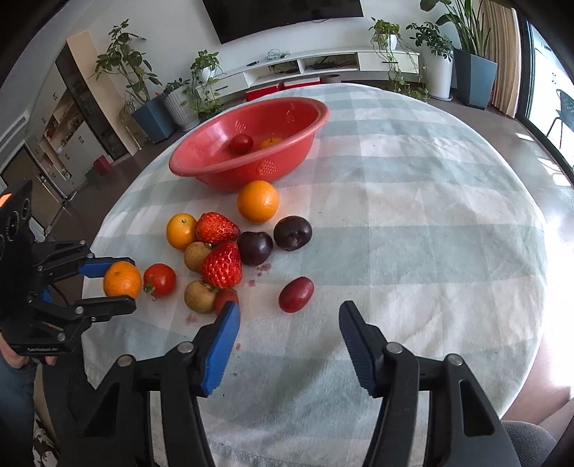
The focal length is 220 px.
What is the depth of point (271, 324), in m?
0.150
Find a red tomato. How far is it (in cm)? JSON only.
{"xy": [158, 276], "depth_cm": 16.6}
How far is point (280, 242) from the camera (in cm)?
17.1
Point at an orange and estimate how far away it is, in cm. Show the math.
Position in the image: (258, 198)
Endpoints: (243, 216), (273, 186)
Span in pixels = sqrt((273 - 243)**2 + (216 - 186)**2) = 42 px
Real span ~ 3.7 cm
Depth = focal length * real span / span in pixels = 220 * 3.7 / 42 = 19.4 cm
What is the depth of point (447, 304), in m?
0.121
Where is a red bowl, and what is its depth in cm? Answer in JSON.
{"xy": [204, 156], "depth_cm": 27.2}
